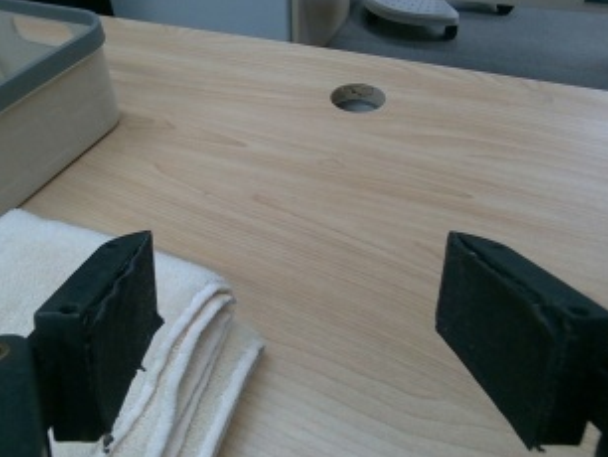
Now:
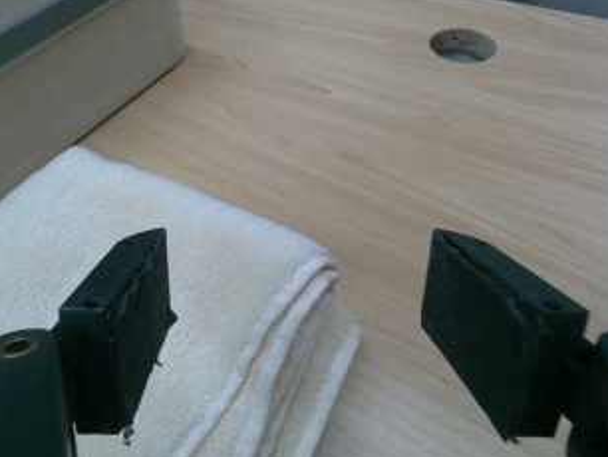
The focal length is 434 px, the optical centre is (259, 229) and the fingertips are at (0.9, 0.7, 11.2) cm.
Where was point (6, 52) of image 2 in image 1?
out of view
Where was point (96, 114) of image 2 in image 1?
[38, 178]
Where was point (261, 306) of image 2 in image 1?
[167, 327]
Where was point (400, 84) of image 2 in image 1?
[305, 134]
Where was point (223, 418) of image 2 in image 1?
[138, 423]
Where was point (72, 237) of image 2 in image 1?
[9, 286]
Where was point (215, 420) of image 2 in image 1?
[131, 425]
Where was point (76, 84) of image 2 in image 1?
[17, 154]
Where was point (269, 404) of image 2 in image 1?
[174, 407]
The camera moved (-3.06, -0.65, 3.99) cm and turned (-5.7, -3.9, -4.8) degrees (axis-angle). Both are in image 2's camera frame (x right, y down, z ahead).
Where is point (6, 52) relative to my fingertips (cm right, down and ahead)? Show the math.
Same point in image 1: out of view, so can't triangulate
Depth ≈ 21.8 cm
Right of the camera = (x − centre x) × depth ÷ focal length = (6 − 259) × 21.8 ÷ 434 = -12.7 cm
Down from the camera = (y − centre y) × depth ÷ focal length = (52 − 229) × 21.8 ÷ 434 = -8.9 cm
Offset = (right, down, depth) − fingertips = (-12.7, -8.9, 21.8) − (0.9, 0.7, 11.2) = (-13.6, -9.6, 10.6) cm
Between the fingers? no
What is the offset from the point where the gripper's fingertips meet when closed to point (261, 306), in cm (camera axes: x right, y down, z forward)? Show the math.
Same point in image 1: (167, 327)
Lens distortion: small
Corrected for the turn = (167, 327) rotated by (5.7, 3.9, 4.8) degrees = (193, 275)
Disparity in x = 193 − 261 = -68 px
Pixels from centre = 193 − 259 = -66 px
Depth = (focal length × move right − pixels from centre × move ahead) ÷ disparity = (434 × (-3.06) − (-66) × 3.99) ÷ (-68) = (-1328.04 − (-263.34)) ÷ (-68) = -1064.7 ÷ (-68) = 15.7 cm
Right of the camera = (x − centre x) × depth ÷ focal length = (261 − 259) × 15.7 ÷ 434 = 0.1 cm
Down from the camera = (y − centre y) × depth ÷ focal length = (306 − 229) × 15.7 ÷ 434 = 2.8 cm
Offset = (right, down, depth) − fingertips = (0.1, 2.8, 15.7) − (0.9, 0.7, 11.2) = (-0.8, 2.1, 4.5) cm
Between the fingers? no
